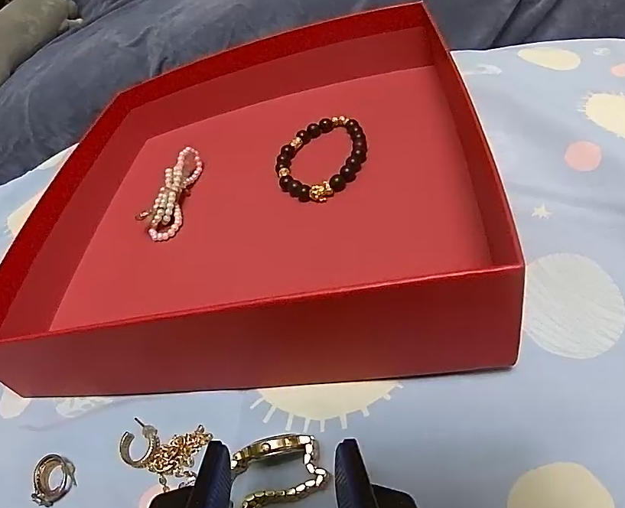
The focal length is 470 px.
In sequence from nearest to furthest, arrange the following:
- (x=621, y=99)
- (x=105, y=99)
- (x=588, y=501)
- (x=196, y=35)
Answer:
(x=588, y=501), (x=621, y=99), (x=196, y=35), (x=105, y=99)

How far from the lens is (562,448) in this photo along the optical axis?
124mm

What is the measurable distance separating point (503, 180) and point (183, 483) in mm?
194

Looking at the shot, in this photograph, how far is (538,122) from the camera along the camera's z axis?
0.237m

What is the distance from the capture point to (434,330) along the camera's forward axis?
0.133 metres

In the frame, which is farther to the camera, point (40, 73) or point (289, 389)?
point (40, 73)

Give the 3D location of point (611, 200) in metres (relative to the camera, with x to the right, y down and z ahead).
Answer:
(0.136, -0.030, 0.184)

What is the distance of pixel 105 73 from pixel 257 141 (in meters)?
0.675

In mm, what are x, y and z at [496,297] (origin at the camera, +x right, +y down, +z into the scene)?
(50, 10, 119)

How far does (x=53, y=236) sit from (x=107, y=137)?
9.9 centimetres

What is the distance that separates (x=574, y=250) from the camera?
17.5 centimetres

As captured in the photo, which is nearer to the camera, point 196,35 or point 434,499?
point 434,499

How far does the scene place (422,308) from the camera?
0.126 meters

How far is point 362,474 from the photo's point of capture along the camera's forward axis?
0.322 ft

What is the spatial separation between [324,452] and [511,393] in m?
0.066

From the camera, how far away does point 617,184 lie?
0.188m

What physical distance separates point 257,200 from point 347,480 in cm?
18.1

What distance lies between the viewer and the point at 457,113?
226mm

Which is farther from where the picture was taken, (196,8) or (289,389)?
(196,8)

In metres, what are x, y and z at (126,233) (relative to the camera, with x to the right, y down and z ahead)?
(-0.115, -0.015, 0.278)

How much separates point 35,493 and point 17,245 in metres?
0.136

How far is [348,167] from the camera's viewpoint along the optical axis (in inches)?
9.47

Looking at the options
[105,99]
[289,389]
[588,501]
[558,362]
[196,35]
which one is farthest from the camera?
[105,99]
